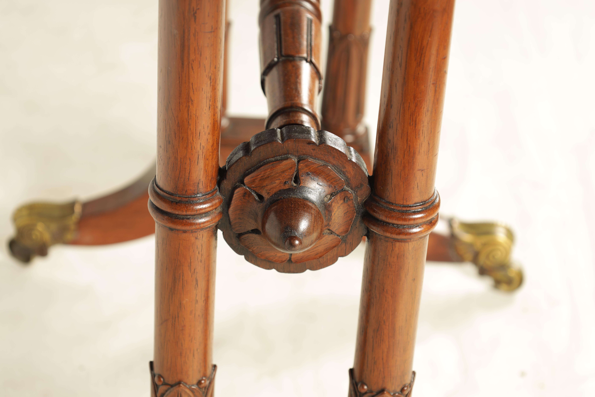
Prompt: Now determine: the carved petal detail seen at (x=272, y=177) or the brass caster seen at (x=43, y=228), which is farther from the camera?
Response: the brass caster

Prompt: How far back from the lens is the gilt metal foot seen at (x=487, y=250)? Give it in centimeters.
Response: ~101.5 centimeters

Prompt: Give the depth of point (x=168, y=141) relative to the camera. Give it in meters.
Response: ~0.713 meters

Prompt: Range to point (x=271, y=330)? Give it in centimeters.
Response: ~97.1 centimeters

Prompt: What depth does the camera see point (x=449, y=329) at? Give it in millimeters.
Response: ~981 millimeters

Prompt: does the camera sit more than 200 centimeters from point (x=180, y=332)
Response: no

